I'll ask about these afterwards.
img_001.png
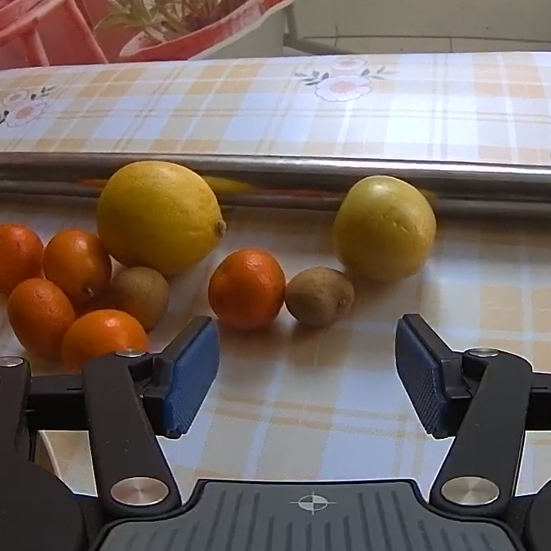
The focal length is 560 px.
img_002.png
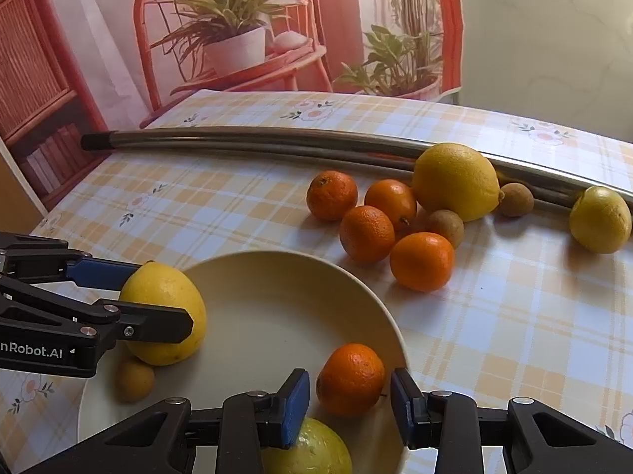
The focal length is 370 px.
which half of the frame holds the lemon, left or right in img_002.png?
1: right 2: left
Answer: 1
